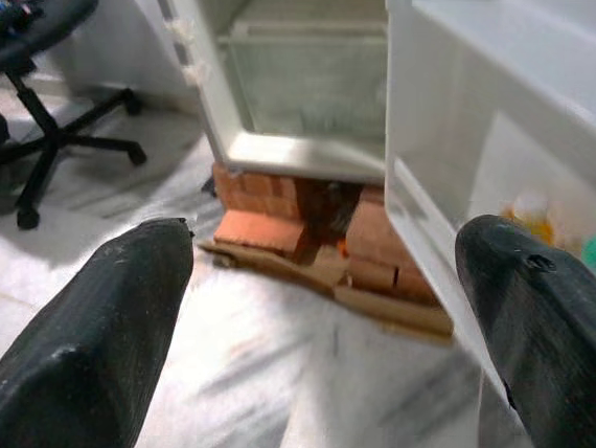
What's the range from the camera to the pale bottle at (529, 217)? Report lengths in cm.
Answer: 39.3 centimeters
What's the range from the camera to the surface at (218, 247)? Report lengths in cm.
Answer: 98.4 centimeters
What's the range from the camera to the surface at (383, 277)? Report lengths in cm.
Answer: 82.3 centimeters
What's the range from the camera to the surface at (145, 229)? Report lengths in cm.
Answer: 9.2 centimeters
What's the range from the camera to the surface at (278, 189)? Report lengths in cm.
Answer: 92.0 centimeters
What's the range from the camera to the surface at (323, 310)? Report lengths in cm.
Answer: 91.2 centimeters
